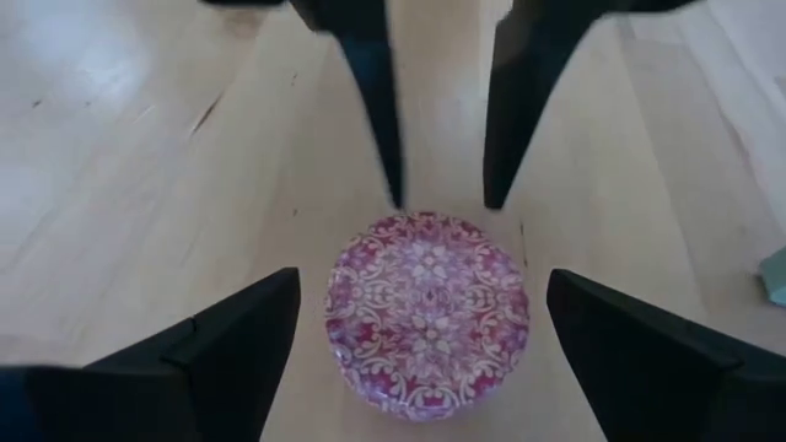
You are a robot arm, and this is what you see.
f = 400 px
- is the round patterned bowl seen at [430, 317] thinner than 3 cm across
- nope
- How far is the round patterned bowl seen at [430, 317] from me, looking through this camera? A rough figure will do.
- approx. 11 cm
